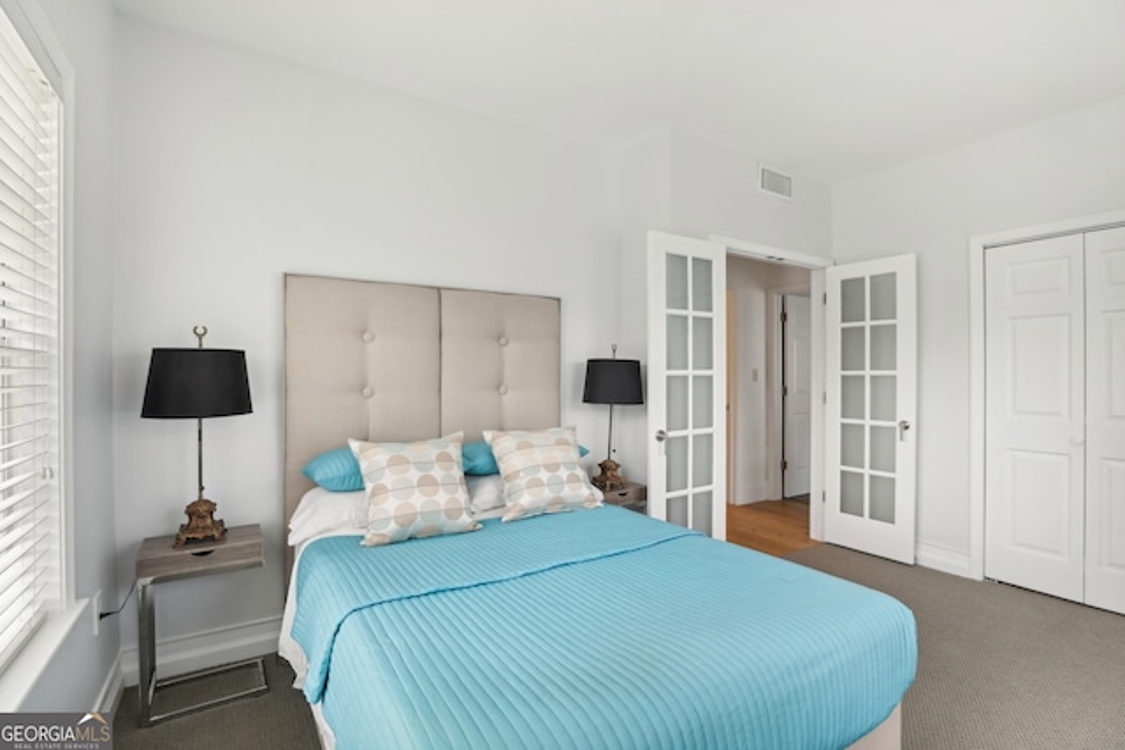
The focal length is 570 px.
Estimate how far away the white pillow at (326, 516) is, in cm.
239.6
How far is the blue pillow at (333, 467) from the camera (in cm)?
249.2
